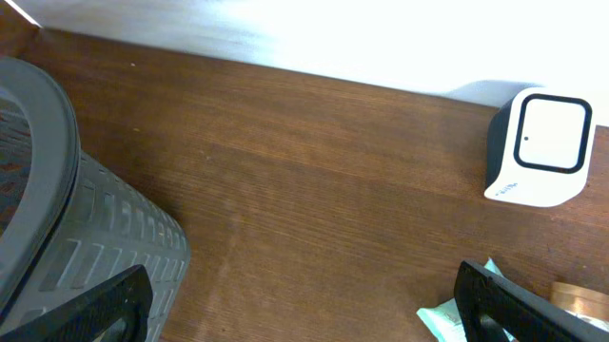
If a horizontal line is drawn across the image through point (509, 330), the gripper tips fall above it.
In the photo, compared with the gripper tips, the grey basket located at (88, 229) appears higher.
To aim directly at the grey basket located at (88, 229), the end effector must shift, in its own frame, down.
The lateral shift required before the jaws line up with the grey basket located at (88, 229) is 130 millimeters left.
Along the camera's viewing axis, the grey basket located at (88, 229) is 184 millimeters out.
